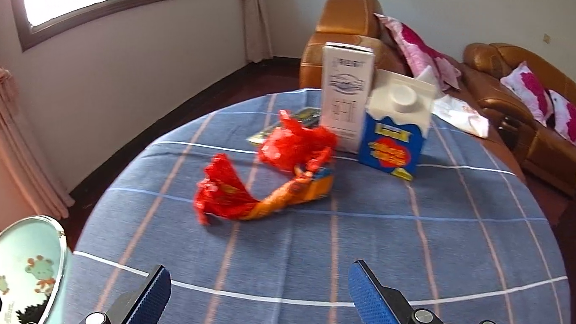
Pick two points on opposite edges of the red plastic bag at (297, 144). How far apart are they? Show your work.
True span ≈ 5.0 cm
Edge pixels: (286, 171), (305, 128)
Span in pixels = √((305 − 286)² + (171 − 128)²) = 47 px
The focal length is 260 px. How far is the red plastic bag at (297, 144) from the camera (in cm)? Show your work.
Distance from the camera = focal length × true span / span in pixels = 260 × 5.0 / 47 = 27.7 cm
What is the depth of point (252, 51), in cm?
220.8
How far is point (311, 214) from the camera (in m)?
0.247
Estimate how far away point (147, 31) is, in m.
1.209
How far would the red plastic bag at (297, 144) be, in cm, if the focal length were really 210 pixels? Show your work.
Distance from the camera = focal length × true span / span in pixels = 210 × 5.0 / 47 = 22.3 cm
